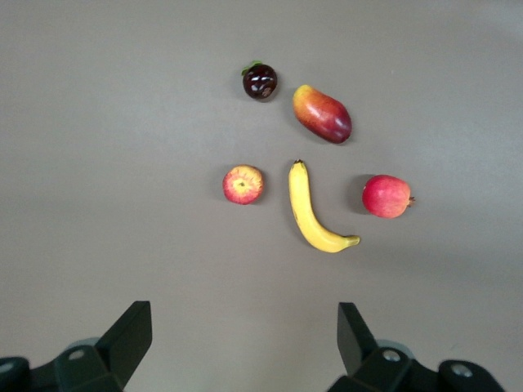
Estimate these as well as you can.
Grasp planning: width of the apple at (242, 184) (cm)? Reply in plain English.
To grasp the apple at (242, 184), the gripper must open about 7.1 centimeters.
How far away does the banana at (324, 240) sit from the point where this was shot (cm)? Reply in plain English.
The z-distance from the camera to the banana at (324, 240) is 57.7 centimeters.
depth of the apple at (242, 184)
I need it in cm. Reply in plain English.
From the viewpoint of this photo, the apple at (242, 184) is 54.8 centimeters away.
